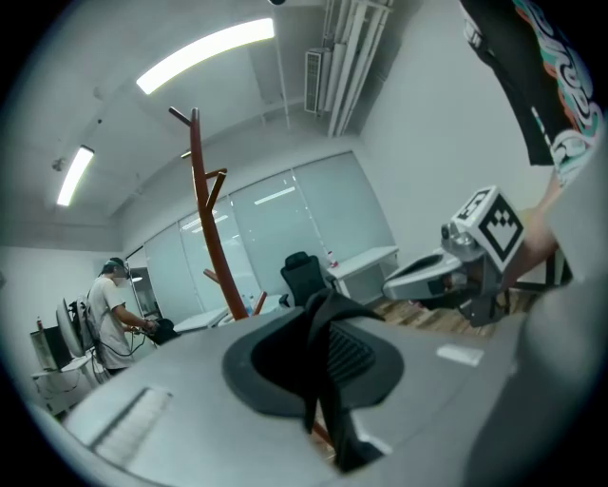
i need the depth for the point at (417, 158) 137.3 centimeters
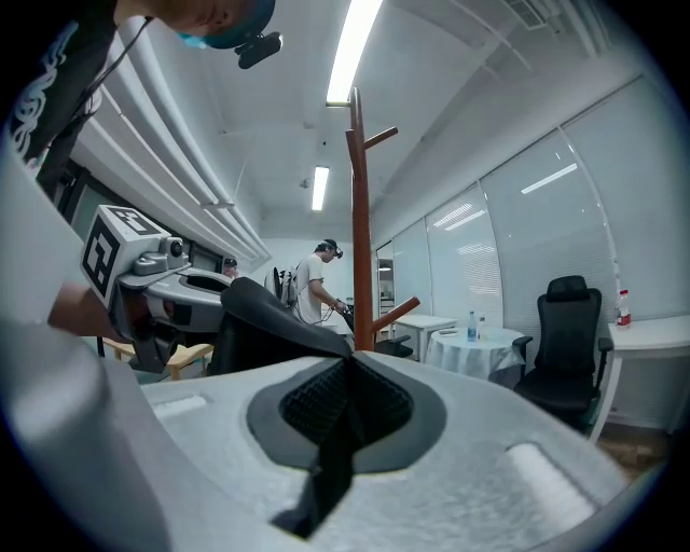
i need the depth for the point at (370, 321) 26.3 centimeters
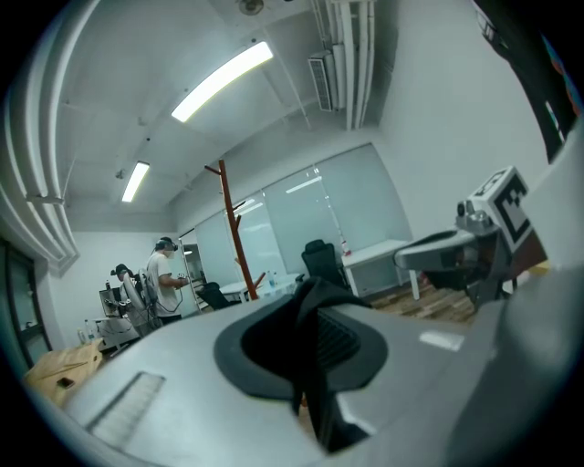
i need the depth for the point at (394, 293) 170.3 centimeters
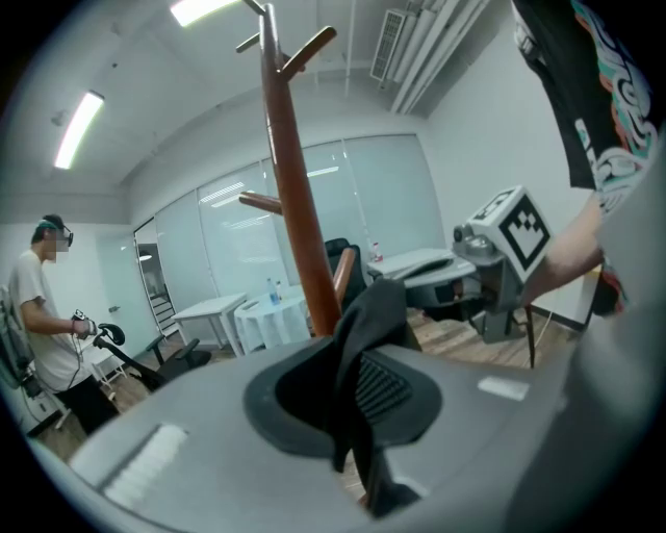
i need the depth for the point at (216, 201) 180.0 centimeters
